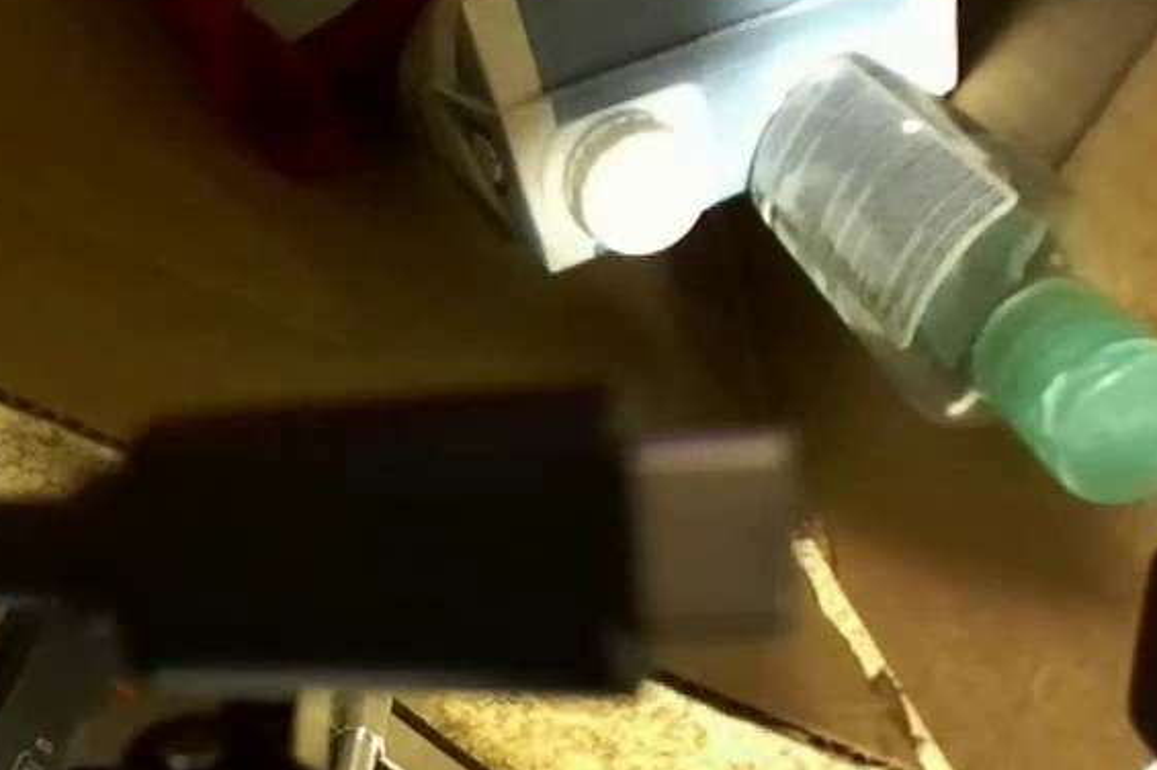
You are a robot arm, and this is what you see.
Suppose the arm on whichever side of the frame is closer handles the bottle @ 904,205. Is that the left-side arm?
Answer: no
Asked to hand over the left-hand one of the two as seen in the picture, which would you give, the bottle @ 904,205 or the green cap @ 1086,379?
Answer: the bottle
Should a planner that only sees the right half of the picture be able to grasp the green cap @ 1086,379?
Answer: yes
